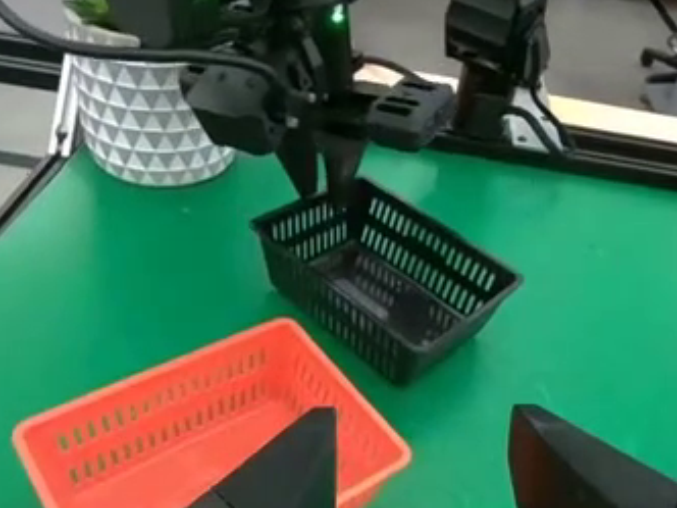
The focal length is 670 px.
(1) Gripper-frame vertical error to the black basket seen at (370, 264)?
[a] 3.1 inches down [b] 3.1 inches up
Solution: a
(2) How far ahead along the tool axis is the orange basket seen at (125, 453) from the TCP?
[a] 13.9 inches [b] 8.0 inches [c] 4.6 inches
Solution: b
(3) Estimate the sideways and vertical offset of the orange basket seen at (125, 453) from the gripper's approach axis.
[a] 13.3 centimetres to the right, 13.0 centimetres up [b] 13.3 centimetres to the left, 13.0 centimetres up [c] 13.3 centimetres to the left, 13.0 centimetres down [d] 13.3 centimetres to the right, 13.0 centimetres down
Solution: c
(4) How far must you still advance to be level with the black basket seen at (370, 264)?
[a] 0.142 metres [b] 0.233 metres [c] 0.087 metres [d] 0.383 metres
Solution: d
